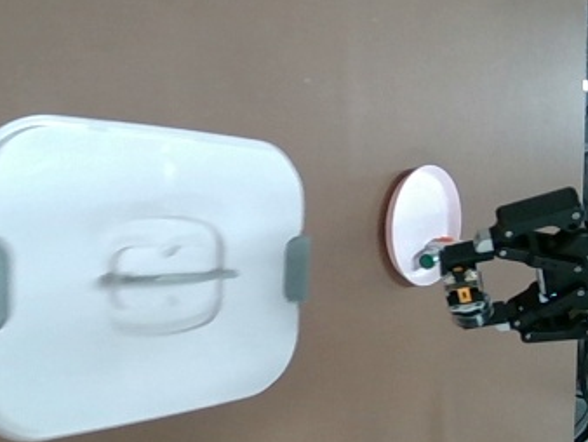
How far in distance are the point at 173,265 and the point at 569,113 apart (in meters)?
1.128

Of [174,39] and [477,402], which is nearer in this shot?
[174,39]

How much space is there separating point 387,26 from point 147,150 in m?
0.568

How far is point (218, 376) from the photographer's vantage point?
591mm

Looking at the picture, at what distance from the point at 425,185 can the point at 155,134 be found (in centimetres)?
61.0

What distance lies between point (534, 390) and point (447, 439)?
326 mm

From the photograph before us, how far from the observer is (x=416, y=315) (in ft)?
3.584

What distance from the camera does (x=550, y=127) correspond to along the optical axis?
1387 mm

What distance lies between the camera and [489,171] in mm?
1227

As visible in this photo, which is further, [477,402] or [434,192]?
[477,402]

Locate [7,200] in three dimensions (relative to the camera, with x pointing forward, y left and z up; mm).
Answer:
(446, 197, 14)

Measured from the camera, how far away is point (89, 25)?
25.85 inches

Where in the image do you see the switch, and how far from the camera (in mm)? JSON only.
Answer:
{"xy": [458, 289], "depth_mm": 571}

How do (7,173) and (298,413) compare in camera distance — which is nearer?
(7,173)

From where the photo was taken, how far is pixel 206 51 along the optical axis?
2.498 ft

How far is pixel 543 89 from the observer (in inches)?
53.26

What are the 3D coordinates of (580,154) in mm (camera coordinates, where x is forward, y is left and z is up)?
(1495, -590, 135)

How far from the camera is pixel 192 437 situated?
2.529 ft
